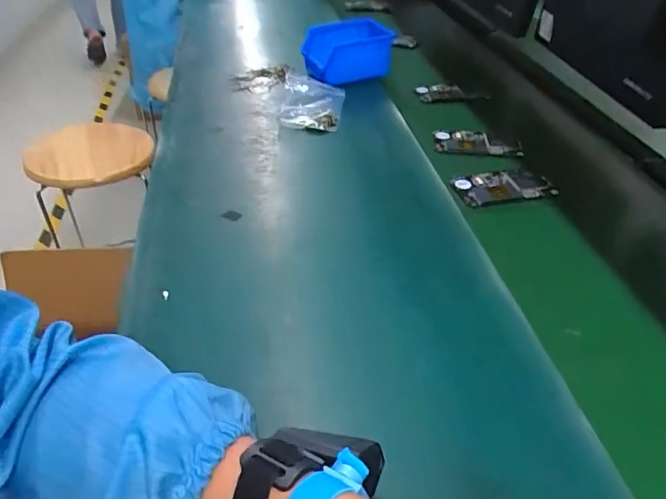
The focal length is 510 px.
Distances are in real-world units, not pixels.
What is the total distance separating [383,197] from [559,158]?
1.124 ft

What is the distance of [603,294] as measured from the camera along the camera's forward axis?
0.511m

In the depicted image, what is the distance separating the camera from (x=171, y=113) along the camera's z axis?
74.9cm

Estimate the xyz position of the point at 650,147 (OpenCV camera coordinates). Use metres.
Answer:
(0.424, -0.137, 0.671)

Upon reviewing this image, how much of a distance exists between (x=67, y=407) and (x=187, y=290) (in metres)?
0.192

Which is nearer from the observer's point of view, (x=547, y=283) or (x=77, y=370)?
(x=77, y=370)

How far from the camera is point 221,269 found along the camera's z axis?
1.678 feet

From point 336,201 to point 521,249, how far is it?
211 millimetres

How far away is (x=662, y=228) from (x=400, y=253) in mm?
449

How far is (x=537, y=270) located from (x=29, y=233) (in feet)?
5.062

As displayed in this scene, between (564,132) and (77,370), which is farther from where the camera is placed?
(564,132)

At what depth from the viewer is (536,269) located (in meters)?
0.530

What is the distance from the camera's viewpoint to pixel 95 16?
238.7 cm

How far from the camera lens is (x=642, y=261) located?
730 mm

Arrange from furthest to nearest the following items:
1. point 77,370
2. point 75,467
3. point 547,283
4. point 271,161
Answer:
point 271,161 → point 547,283 → point 77,370 → point 75,467

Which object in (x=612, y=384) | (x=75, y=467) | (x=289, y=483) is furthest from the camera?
(x=612, y=384)

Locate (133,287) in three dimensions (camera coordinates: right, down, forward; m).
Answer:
(-0.195, 0.037, 0.496)

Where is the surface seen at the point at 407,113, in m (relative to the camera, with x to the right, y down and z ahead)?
(0.115, -0.210, 0.778)

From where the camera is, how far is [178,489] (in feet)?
0.897

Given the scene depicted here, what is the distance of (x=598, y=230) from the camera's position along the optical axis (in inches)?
30.14

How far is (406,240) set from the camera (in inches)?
19.91

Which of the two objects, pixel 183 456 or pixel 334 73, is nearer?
pixel 183 456

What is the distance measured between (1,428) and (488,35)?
3.249 feet
